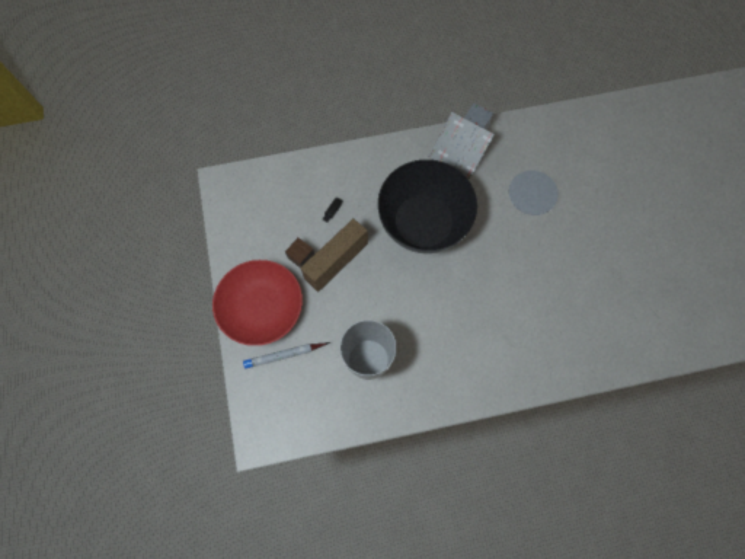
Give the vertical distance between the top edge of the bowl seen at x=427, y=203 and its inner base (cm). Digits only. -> 6.9
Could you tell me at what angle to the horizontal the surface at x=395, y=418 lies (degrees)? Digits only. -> 0
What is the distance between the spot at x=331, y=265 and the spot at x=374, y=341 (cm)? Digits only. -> 14.6
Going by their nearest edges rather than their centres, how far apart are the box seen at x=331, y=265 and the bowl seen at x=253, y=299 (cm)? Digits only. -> 1.3
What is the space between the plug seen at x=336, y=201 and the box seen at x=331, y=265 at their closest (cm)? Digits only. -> 4.6
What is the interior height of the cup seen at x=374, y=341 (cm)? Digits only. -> 10.6
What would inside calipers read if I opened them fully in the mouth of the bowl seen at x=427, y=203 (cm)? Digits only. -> 16.6
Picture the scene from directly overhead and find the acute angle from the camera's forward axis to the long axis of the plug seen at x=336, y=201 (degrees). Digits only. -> 32
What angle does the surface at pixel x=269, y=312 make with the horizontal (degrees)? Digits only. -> 0
